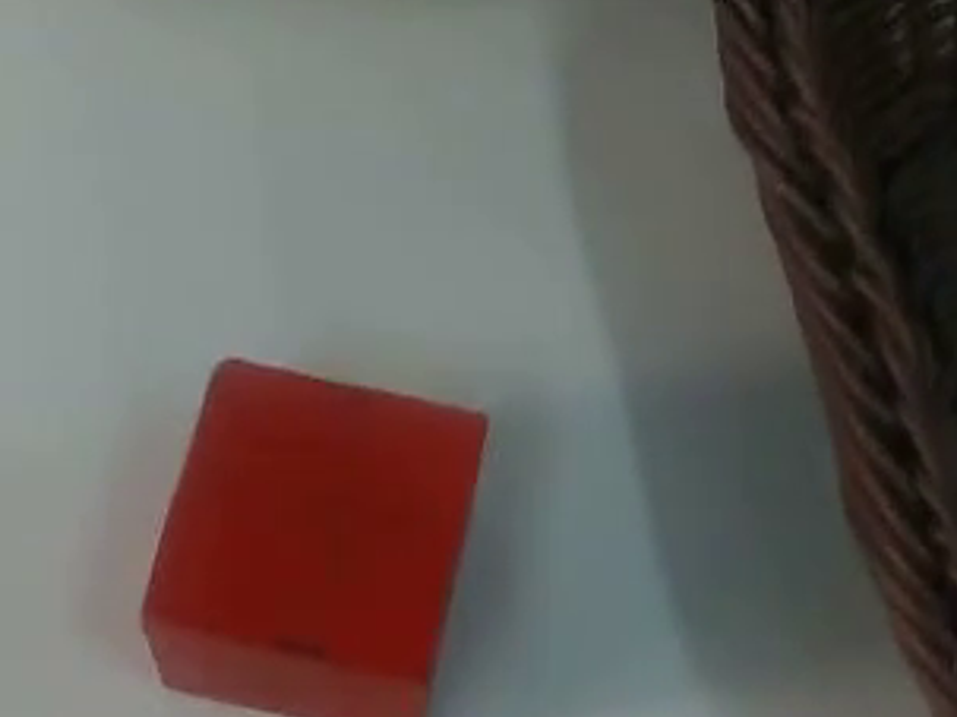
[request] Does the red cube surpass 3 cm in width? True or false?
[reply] True
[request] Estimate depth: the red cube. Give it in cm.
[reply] 31.7
